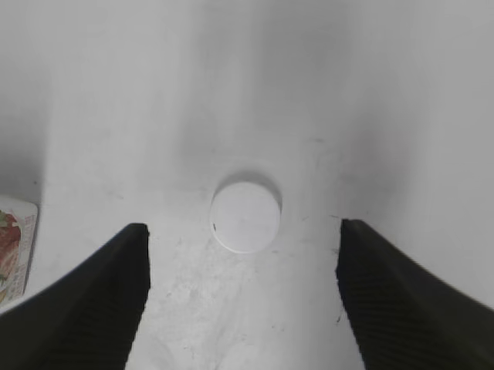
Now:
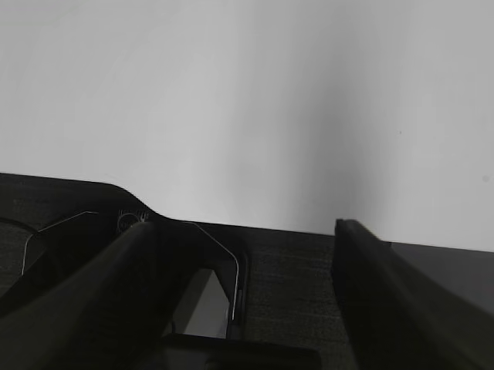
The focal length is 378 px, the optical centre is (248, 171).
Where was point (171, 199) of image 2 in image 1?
out of view
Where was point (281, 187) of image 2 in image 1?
out of view
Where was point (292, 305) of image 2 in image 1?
out of view
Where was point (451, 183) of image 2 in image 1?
out of view
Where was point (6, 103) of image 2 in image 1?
out of view
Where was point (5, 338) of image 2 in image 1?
on the gripper
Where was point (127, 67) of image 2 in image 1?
out of view
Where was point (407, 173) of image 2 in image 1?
out of view
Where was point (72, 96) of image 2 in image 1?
out of view
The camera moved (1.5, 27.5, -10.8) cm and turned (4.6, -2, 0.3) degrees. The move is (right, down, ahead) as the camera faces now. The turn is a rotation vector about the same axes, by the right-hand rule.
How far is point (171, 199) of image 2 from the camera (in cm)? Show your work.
Match in image 1: out of view, so can't triangulate
Depth by eye ≈ 31.5 cm
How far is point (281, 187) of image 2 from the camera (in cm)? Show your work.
Match in image 1: out of view, so can't triangulate
Depth by eye ≈ 30.9 cm
